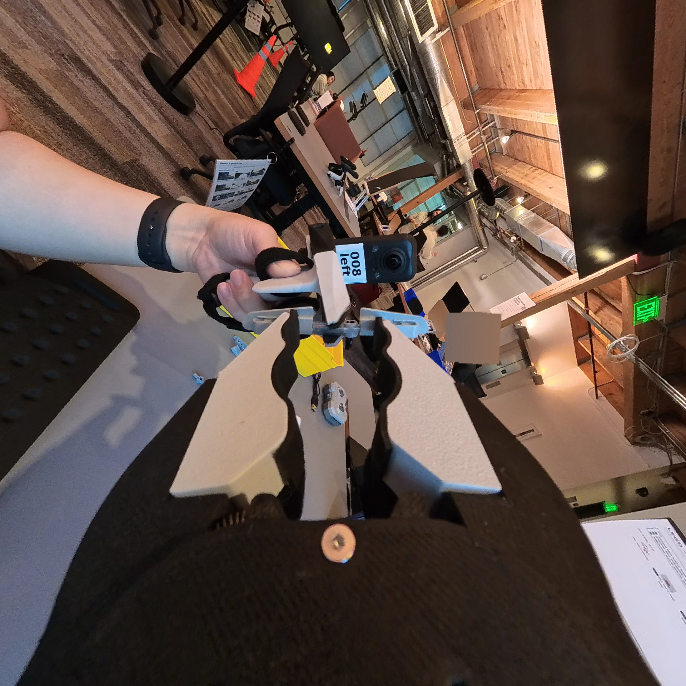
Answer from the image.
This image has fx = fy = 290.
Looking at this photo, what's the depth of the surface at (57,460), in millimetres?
255 mm
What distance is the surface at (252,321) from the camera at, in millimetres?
149 mm
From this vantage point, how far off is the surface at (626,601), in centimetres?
38.1 cm
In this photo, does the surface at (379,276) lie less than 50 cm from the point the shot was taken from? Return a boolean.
true
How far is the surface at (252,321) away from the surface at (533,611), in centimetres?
14.0 cm
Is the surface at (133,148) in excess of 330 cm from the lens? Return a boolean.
false
